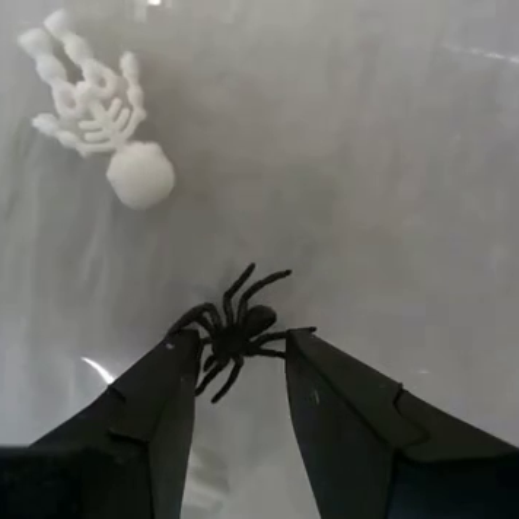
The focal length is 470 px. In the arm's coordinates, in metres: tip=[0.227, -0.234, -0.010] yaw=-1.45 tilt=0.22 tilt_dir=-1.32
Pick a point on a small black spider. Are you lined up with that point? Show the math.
Small black spider: pixel (235, 328)
Spot straight below the gripper: (240, 349)
Offset right in the image ≈ -0.002 m
Offset up in the image ≈ 0.007 m
Image right, in the arm's axes = (cos(yaw), sin(yaw)) = (cos(-1.45), sin(-1.45)) = (0.121, -0.993)
Image up, in the arm's axes = (-sin(yaw), cos(yaw)) = (0.993, 0.121)
Move = offset right * image right + offset up * image up = -0.002 * (0.121, -0.993) + 0.007 * (0.993, 0.121) = (0.007, 0.003) m
Goal = tip + move = (0.227, -0.234) + (0.007, 0.003) = (0.234, -0.231) m
Distance to move = sqrt(0.007^2 + 0.003^2) = 0.008 m
Lined up (within 0.02 m)? 0.008 < 0.02, so yes
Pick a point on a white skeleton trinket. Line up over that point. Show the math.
White skeleton trinket: pixel (99, 120)
Spot straight below the gripper: (240, 349)
Offset right in the image ≈ -0.029 m
Offset up in the image ≈ 0.052 m
Image right, in the arm's axes = (cos(yaw), sin(yaw)) = (cos(-1.45), sin(-1.45)) = (0.121, -0.993)
Image up, in the arm's axes = (-sin(yaw), cos(yaw)) = (0.993, 0.121)
Move = offset right * image right + offset up * image up = -0.029 * (0.121, -0.993) + 0.052 * (0.993, 0.121) = (0.048, 0.035) m
Goal = tip + move = (0.227, -0.234) + (0.048, 0.035) = (0.275, -0.199) m
Distance to move = sqrt(0.048^2 + 0.035^2) = 0.059 m
Already lined up (within 0.02 m)? 0.059 >= 0.02, so no
